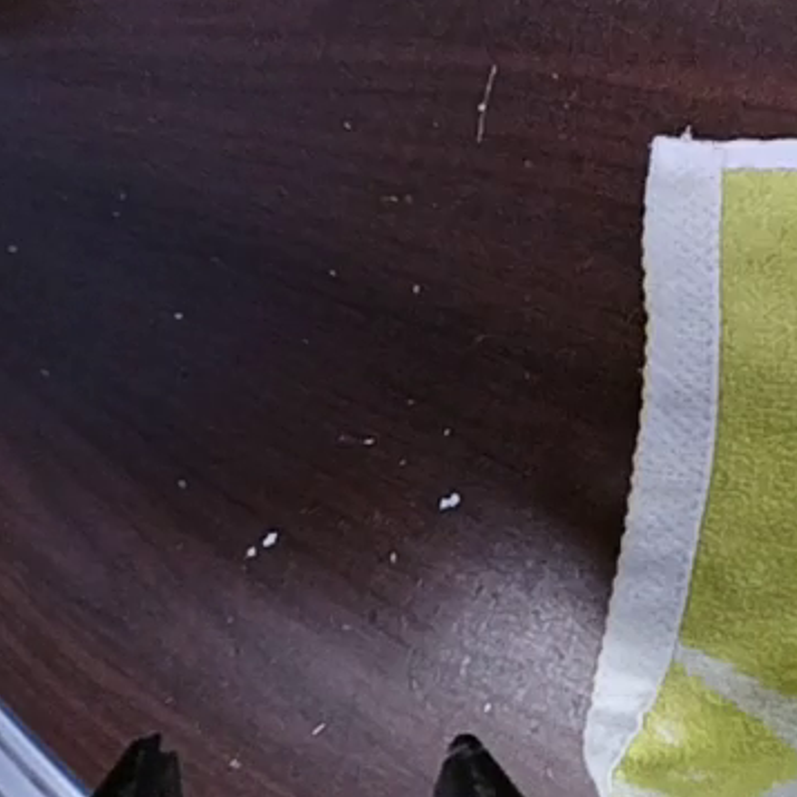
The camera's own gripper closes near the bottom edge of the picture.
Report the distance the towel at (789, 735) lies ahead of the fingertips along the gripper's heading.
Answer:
13 millimetres
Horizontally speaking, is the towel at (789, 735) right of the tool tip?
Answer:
yes
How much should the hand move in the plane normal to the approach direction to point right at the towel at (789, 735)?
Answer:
94 millimetres to the right, 23 millimetres down
